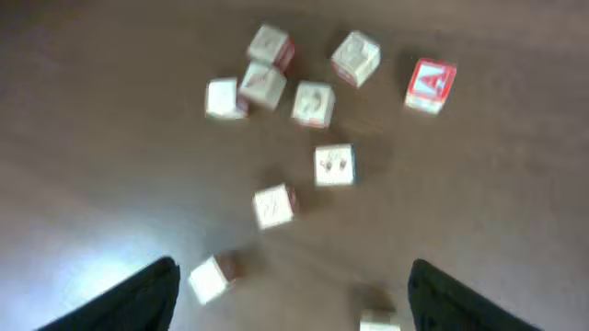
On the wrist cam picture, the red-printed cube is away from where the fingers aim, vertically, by 29 millimeters up.
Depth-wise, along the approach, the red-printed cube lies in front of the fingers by 178 millimeters.
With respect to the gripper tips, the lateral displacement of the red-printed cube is 113 millimeters to the right.
